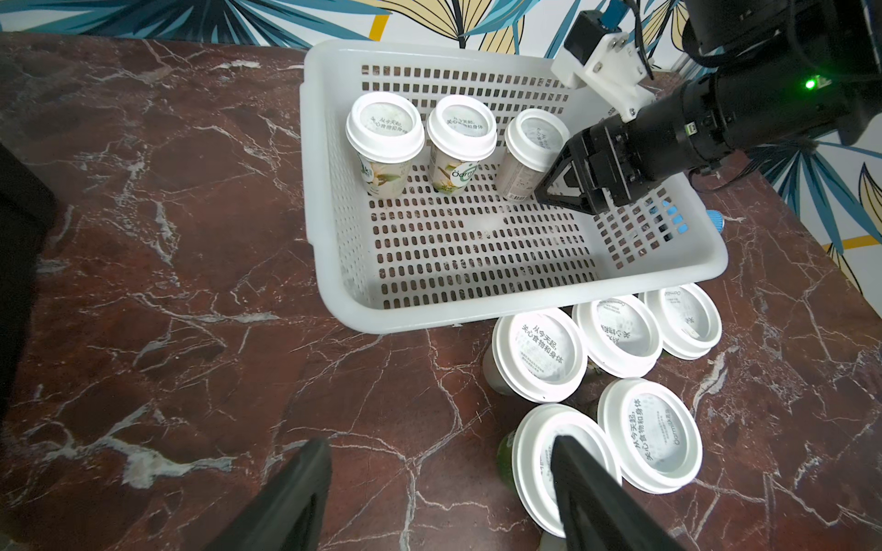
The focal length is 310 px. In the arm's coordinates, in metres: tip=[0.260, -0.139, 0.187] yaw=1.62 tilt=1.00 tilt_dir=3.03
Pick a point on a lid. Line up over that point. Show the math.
Lid: pixel (384, 125)
Going straight down, the gripper lands at: (385, 455)
Gap right in the picture ~ -0.031 m
Gap up in the picture ~ 0.261 m
Picture right, in the arm's axes = (cos(yaw), sin(yaw)) = (cos(1.62), sin(1.62)) = (-0.049, 0.999)
Picture up, in the arm's axes = (-sin(yaw), cos(yaw)) = (-0.999, -0.049)
Move = gap right * picture right + gap up * picture up = -0.031 * (-0.049, 0.999) + 0.261 * (-0.999, -0.049) = (-0.259, -0.044) m
Target = tip + move = (0.260, -0.139) + (-0.259, -0.044) = (0.001, -0.183) m
Length of the move = sqrt((-0.259)**2 + (-0.044)**2) = 0.263 m
Lined up already (within 0.02 m)? 0.263 >= 0.02, so no
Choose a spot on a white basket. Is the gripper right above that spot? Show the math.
White basket: pixel (424, 259)
Going straight down, the gripper lands at: (385, 455)
Gap right in the picture ~ 0.024 m
Gap up in the picture ~ 0.167 m
Picture right, in the arm's axes = (cos(yaw), sin(yaw)) = (cos(1.62), sin(1.62)) = (-0.049, 0.999)
Picture up, in the arm's axes = (-sin(yaw), cos(yaw)) = (-0.999, -0.049)
Move = gap right * picture right + gap up * picture up = 0.024 * (-0.049, 0.999) + 0.167 * (-0.999, -0.049) = (-0.168, 0.016) m
Target = tip + move = (0.260, -0.139) + (-0.168, 0.016) = (0.092, -0.123) m
Length of the move = sqrt((-0.168)**2 + 0.016**2) = 0.169 m
Lined up (within 0.02 m)? 0.169 >= 0.02, so no
